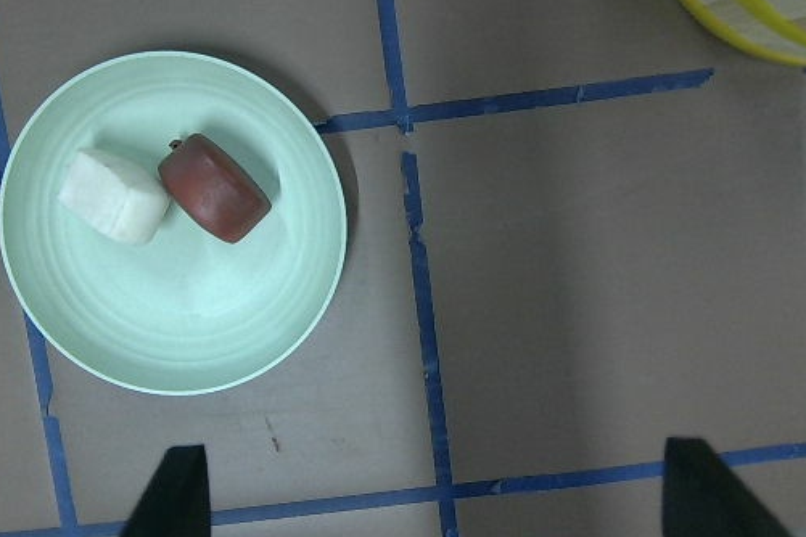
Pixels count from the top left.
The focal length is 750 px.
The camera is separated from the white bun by 0.405 metres.
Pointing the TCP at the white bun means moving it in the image up.
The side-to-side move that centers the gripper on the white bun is 0.156 metres to the left.
